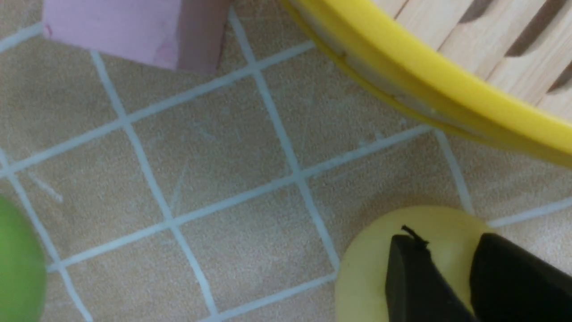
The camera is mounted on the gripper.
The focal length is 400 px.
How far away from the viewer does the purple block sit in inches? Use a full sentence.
Looking through the camera, the purple block is about 3.9 inches away.
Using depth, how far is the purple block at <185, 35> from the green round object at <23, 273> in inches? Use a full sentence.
Measured in 3D, the distance from the purple block at <185, 35> to the green round object at <23, 273> is 3.2 inches.
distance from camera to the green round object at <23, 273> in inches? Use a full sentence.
In this image, the depth of the green round object at <23, 273> is roughly 4.5 inches.
